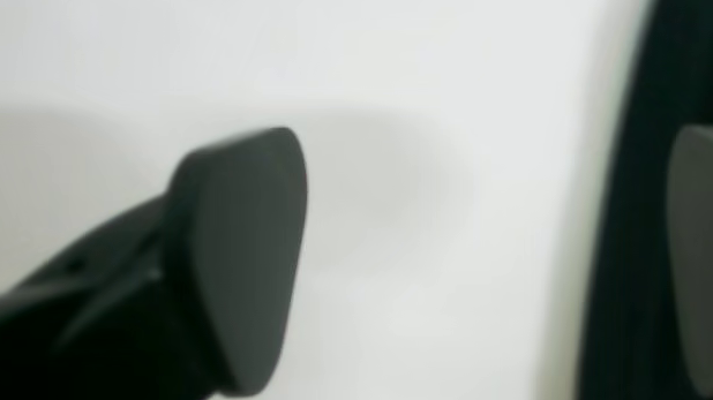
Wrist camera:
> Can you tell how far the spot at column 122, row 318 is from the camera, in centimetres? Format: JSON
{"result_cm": 7.7}
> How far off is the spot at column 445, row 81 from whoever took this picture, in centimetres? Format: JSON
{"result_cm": 16.4}
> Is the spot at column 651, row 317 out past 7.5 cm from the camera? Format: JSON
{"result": true}
